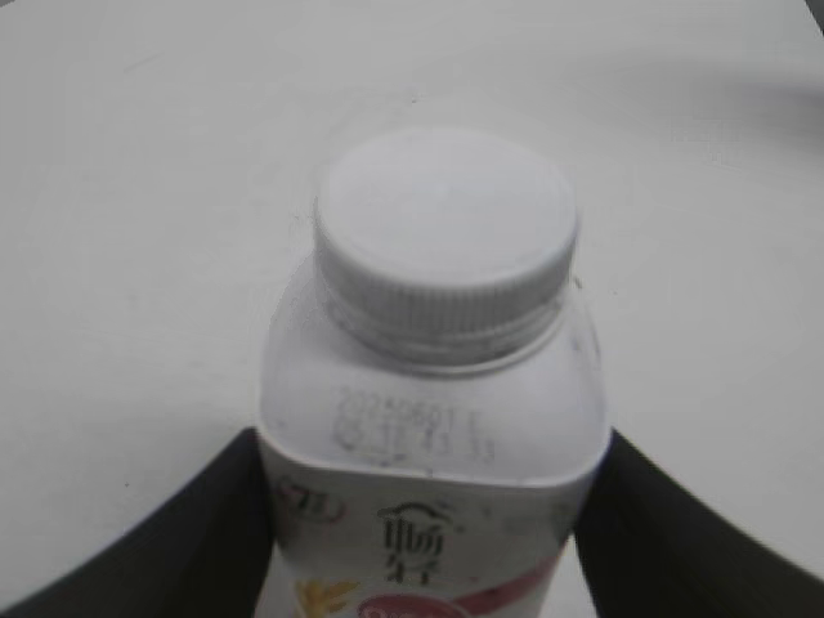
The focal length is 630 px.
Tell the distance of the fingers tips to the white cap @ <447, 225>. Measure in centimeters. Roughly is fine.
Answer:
6
